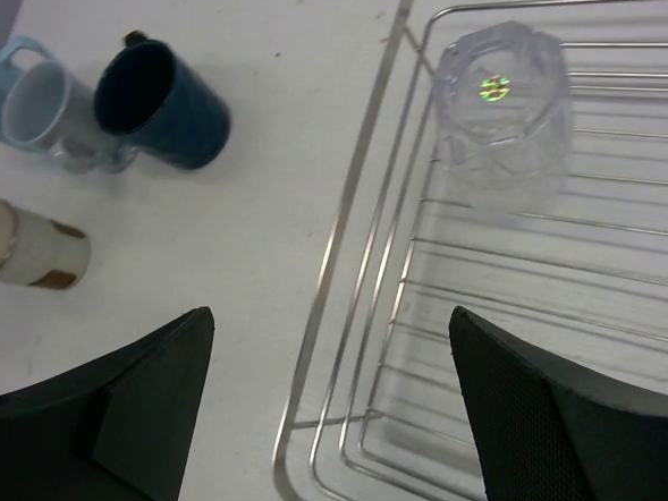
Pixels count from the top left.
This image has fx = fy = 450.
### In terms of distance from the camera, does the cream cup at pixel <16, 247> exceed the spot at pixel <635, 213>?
yes

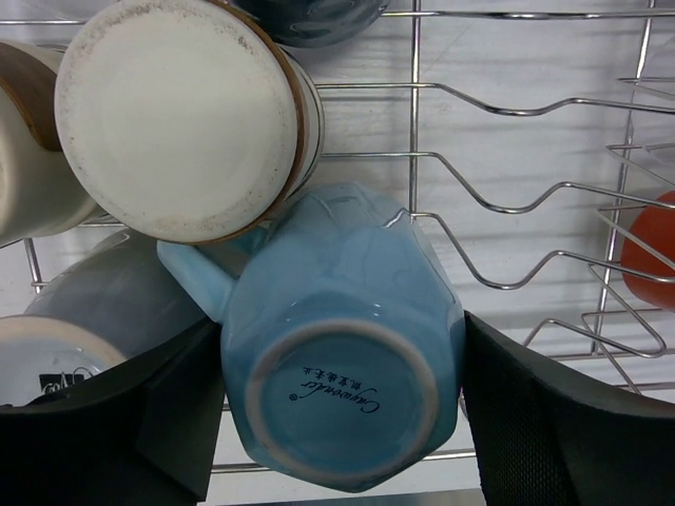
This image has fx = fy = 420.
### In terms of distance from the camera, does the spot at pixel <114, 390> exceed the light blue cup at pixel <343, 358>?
no

